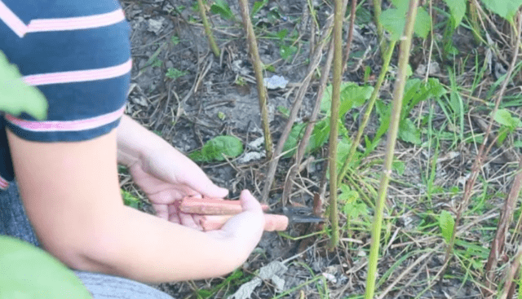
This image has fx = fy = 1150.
**How much distance separates the camera from the dead plant stalk near 481,151?
A) 2.71 metres
B) 1.59 metres
C) 0.94 metres
D) 0.55 metres**
B)

**Which one is farther, camera-wise: the pruning shears or the spot at 2,33?
A) the spot at 2,33
B) the pruning shears**
B)

**Of the two, the spot at 418,92 and the spot at 506,4, which one is farther back?
A) the spot at 418,92
B) the spot at 506,4**
A)

**Guess how far the spot at 309,257 is from the lens.
A) 8.34 metres
B) 3.94 metres
C) 1.86 metres**
C)

